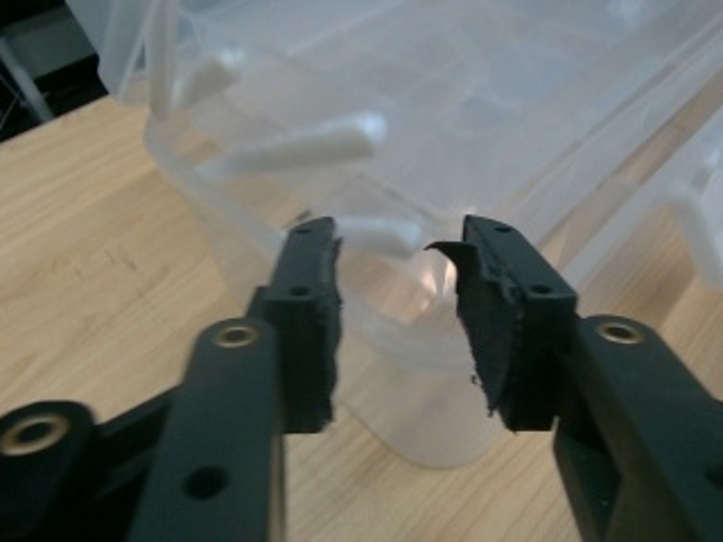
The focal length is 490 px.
- the spot at x=321, y=373 z distance from camera: 8.5 centimetres
- the spot at x=251, y=269 depth from viewpoint: 25.3 centimetres
- far object the spot at x=260, y=403 vs the spot at x=324, y=407: the spot at x=324, y=407
- the spot at x=373, y=493 depth: 20.4 centimetres
- the spot at x=46, y=233 distance to camera: 33.4 centimetres
